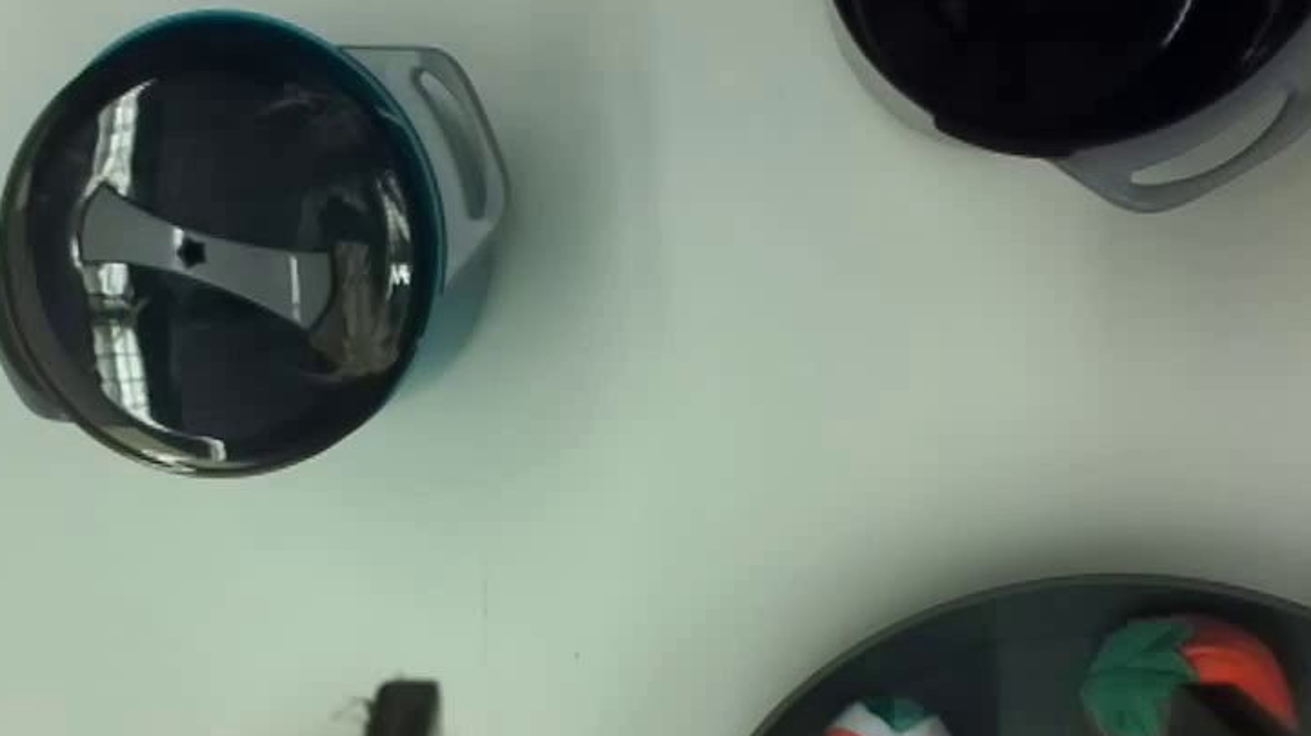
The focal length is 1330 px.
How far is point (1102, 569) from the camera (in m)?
0.394
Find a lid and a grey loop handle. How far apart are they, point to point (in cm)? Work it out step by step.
Lid: at (219, 244), depth ≈ 32.5 cm
Grey loop handle: at (1108, 166), depth ≈ 29.9 cm
Offset in the image plane ≈ 20.6 cm
Depth offset = 32.5 − 29.9 = 2.6 cm
Straight-line distance = √(offset in the image plane² + depth offset²) = √(20.6² + 2.6²) = 20.8 cm
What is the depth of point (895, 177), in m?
0.380
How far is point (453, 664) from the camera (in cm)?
44.3
